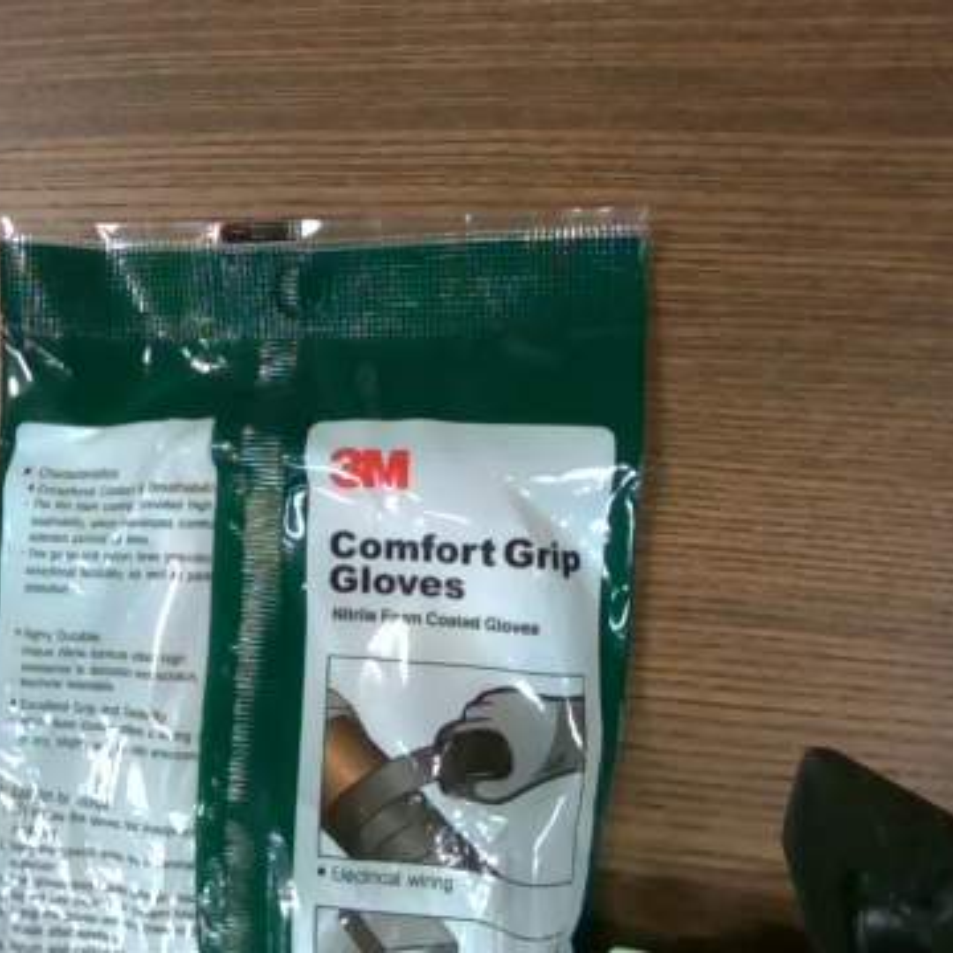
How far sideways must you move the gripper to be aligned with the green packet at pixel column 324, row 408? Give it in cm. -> 1.0 centimeters to the left.
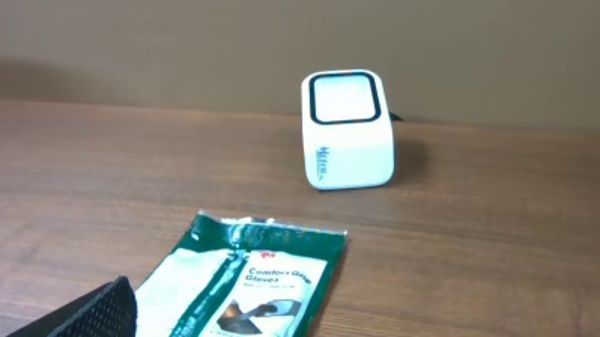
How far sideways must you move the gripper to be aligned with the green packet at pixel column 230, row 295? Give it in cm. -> 10.0 centimeters to the left.
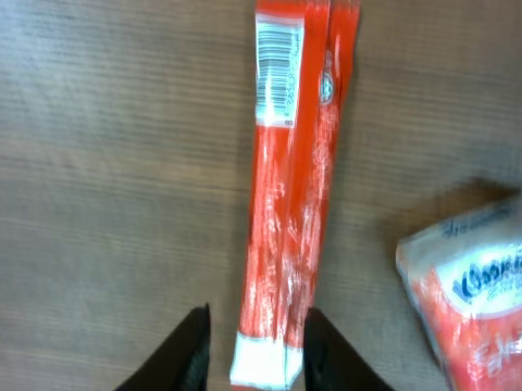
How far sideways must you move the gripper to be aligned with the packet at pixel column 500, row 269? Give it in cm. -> 8.1 centimeters to the right.
